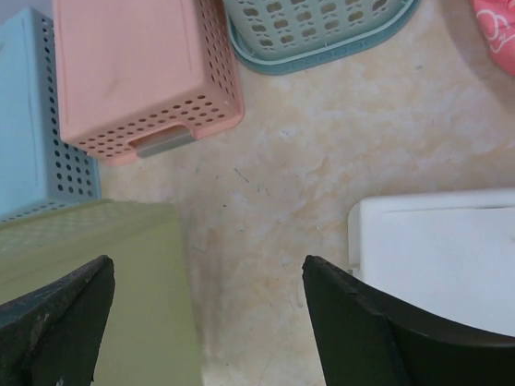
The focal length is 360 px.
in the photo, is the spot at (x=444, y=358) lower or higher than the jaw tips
Lower.
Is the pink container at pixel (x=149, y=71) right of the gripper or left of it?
Left.
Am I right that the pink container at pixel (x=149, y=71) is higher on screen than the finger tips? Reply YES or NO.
YES.
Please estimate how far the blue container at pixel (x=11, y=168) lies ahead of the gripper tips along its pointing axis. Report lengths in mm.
248 mm.
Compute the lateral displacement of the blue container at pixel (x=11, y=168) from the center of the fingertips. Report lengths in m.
0.252 m to the left.
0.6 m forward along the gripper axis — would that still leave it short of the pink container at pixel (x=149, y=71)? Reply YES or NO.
NO.
